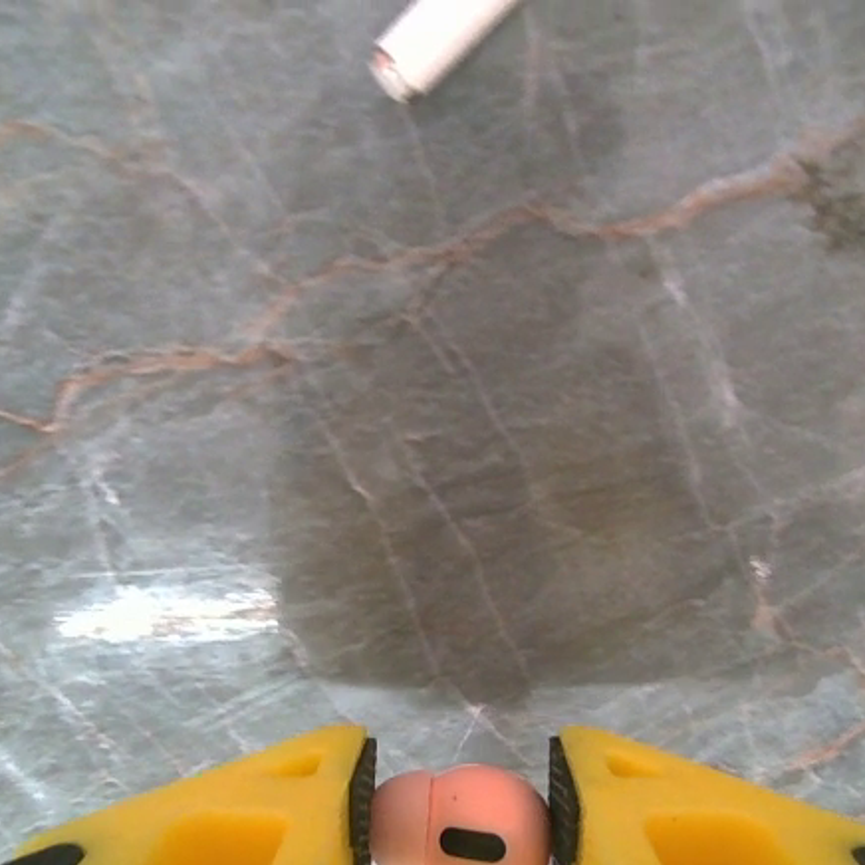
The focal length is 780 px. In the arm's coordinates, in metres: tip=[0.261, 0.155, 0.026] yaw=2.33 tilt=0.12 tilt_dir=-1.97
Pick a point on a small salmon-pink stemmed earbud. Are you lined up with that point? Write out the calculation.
Small salmon-pink stemmed earbud: at (463, 832)
Where the gripper would land: (467, 761)
Error right in the picture ≈ 0.000 m
Error up in the picture ≈ -0.003 m
Picture right, in the arm's axes = (cos(yaw), sin(yaw)) = (cos(2.33), sin(2.33)) = (-0.688, 0.725)
Picture up, in the arm's axes = (-sin(yaw), cos(yaw)) = (-0.725, -0.688)
Move = error right · picture right + error up · picture up = 0.000 · (-0.688, 0.725) + (-0.003) · (-0.725, -0.688) = (0.002, 0.002) m
Target = tip + move = (0.261, 0.155) + (0.002, 0.002) = (0.263, 0.157) m
Distance to move = √(0.002² + 0.002²) = 0.003 m
Lined up (within 0.02 m)? 0.003 < 0.02, so yes
